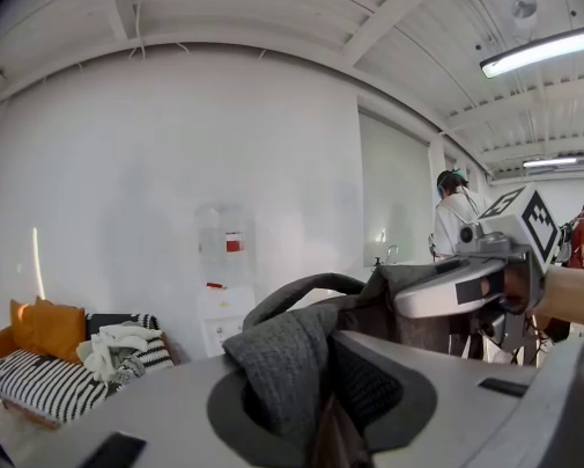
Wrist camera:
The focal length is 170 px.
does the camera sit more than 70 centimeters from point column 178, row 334 Yes.
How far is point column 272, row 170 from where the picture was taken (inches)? 47.0 inches.
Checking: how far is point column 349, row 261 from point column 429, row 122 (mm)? 2361 millimeters.
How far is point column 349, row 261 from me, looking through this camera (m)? 1.380 meters.
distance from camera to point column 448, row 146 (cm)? 208.1 centimeters.
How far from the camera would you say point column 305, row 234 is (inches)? 49.6 inches.
